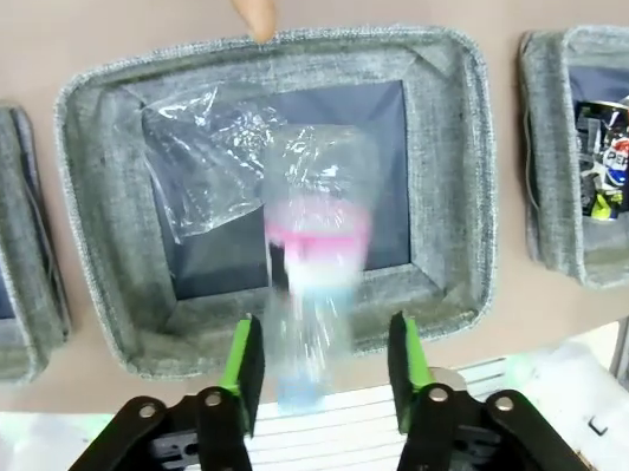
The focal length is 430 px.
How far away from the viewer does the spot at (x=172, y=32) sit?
I'd say 29.8 cm.

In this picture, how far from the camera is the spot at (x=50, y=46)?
Estimated at 28.5 cm.

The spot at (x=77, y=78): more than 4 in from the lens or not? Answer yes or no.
Yes

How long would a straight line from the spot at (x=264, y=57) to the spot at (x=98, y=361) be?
About 31.2 cm.

